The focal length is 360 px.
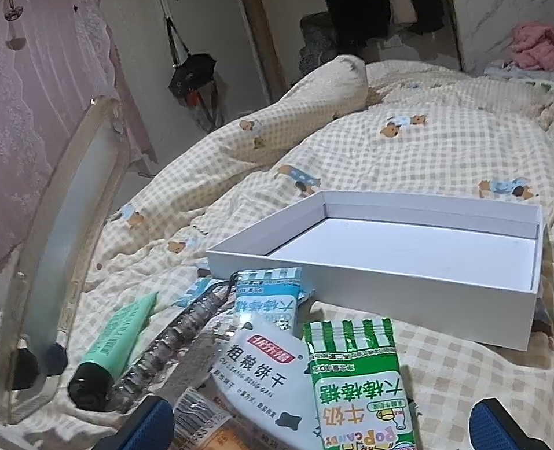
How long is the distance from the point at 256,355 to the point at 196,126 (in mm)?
2165

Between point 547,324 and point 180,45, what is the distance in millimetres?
2281

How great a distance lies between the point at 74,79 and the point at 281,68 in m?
1.850

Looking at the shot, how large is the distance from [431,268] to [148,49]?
206.1 cm

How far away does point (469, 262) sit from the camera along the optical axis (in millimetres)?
277

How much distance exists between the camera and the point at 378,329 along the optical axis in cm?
15.6

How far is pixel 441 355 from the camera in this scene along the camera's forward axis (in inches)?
6.63

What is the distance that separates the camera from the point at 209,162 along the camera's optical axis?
63.8 cm

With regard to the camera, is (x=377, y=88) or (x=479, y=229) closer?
(x=479, y=229)

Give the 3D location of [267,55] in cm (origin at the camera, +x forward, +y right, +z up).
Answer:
(274.2, -11.1, 141.8)

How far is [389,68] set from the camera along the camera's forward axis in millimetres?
1189

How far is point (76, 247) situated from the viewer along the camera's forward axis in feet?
0.502

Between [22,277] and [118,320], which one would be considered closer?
[22,277]

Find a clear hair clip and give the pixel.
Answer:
(178, 347)

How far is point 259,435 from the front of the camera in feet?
0.419

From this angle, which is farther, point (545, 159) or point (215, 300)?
point (545, 159)

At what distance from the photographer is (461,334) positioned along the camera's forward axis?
7.18 inches

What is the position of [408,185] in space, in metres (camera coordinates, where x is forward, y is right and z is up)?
(0.451, 0.172, 0.057)
